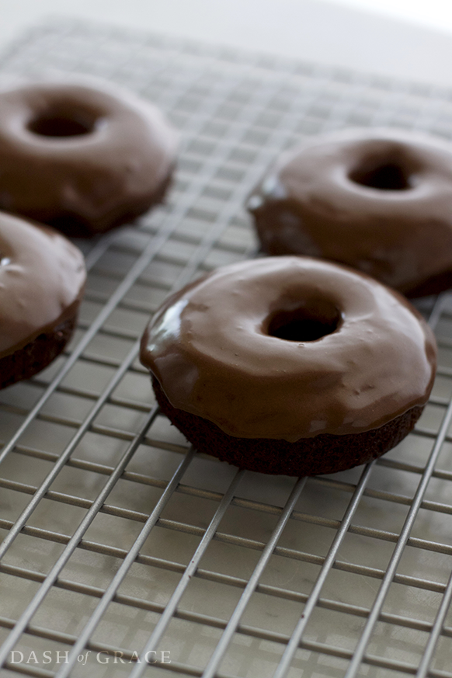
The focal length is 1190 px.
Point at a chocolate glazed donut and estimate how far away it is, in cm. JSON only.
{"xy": [290, 366], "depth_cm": 31.4}
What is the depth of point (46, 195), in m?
0.40
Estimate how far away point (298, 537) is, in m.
0.32
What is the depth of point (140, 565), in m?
0.31
